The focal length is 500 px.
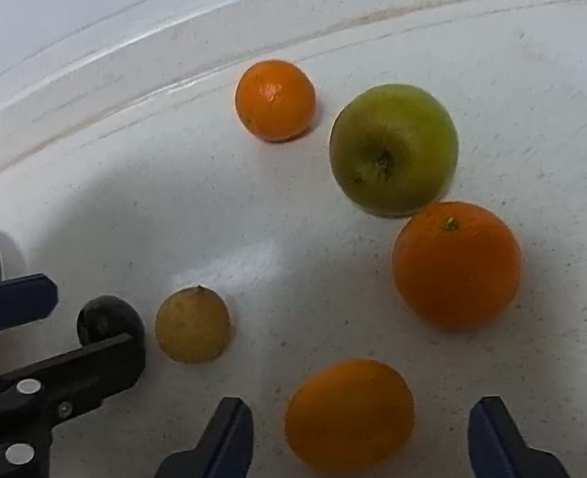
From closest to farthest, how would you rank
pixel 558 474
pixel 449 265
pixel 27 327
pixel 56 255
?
pixel 558 474 → pixel 449 265 → pixel 27 327 → pixel 56 255

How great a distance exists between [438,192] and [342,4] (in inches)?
7.73

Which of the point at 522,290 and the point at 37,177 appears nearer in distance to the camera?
the point at 522,290

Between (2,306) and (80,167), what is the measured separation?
0.478 feet

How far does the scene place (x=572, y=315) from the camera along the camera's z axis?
0.14 meters

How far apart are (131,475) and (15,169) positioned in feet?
0.87

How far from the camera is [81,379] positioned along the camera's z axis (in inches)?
5.36

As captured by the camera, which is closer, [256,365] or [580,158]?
[256,365]

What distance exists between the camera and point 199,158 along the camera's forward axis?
0.848 ft

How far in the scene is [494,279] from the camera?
0.14 meters

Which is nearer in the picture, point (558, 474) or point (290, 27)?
point (558, 474)

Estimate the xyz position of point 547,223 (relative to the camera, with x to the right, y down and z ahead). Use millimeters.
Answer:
(96, -7, 173)

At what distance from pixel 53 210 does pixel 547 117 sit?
0.895 feet

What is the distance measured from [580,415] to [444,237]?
6.8cm

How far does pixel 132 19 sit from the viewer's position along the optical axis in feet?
0.98

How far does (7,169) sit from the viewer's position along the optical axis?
1.087ft

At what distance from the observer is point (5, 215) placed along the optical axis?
0.29 meters

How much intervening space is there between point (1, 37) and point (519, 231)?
33.7 cm

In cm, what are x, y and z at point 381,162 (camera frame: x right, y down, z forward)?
(3.0, -2.7, 17.1)

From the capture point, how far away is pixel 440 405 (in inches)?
5.46

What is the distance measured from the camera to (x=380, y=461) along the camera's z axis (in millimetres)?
121

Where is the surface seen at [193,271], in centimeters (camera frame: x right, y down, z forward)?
(-4.2, 1.3, 20.5)

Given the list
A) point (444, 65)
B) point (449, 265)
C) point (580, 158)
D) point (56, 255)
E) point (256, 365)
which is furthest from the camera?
point (444, 65)
